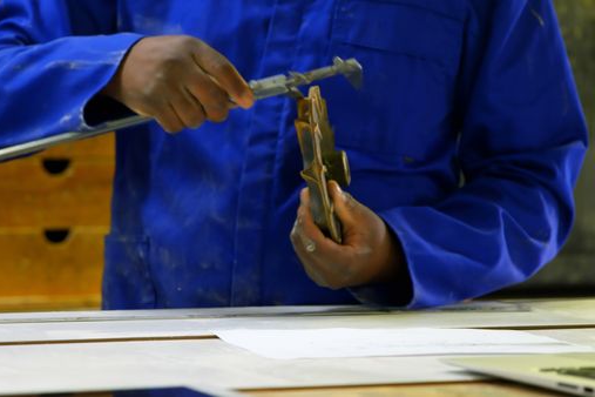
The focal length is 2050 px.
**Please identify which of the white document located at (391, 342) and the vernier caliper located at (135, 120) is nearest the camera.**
the white document

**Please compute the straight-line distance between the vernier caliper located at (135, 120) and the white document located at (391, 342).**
1.3 ft

